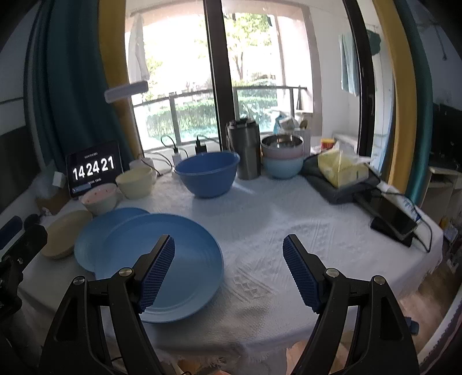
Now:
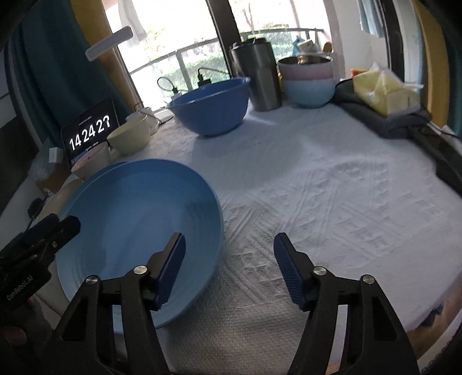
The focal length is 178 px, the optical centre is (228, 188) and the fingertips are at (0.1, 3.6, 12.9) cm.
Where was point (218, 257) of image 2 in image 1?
[221, 278]
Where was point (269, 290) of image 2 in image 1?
[249, 295]
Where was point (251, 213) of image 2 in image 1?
[237, 255]
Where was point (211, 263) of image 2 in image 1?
[217, 281]
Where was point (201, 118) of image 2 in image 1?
[201, 186]
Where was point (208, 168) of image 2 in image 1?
[206, 223]
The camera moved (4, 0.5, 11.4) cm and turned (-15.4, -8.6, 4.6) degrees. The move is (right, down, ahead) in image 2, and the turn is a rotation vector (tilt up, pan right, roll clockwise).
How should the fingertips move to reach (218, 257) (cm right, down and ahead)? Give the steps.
Same point in image 1: (221, 278)
Lens distortion: small
Corrected for the turn = (221, 278) rotated by (15.4, 8.6, -4.6) degrees = (252, 224)
Disparity in x = 252 - 218 = 34 px
Pixels from centre = 252 - 228 = 24 px
Depth = (focal length * move right - pixels from centre * move ahead) / disparity = (178 * 4 - 24 * 11.4) / 34 = (712 - 273.6) / 34 = 438.4 / 34 = 12.9 cm
Right of the camera ~ -0.7 cm
Down from the camera ~ 5.3 cm
Offset = (right, down, depth) - fingertips = (-0.7, 5.3, 12.9) - (0.1, 3.6, 12.9) = (-0.8, 1.7, 0.0) cm
Between the fingers? maybe
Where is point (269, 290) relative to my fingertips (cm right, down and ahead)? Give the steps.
Same point in image 1: (249, 295)
Lens distortion: too large to triangulate
Estimated depth ~ 11.1 cm
Right of the camera ~ 2.9 cm
Down from the camera ~ 7.4 cm
Offset = (right, down, depth) - fingertips = (2.9, 7.4, 11.1) - (0.1, 3.6, 12.9) = (2.8, 3.8, -1.8) cm
Between the fingers? no
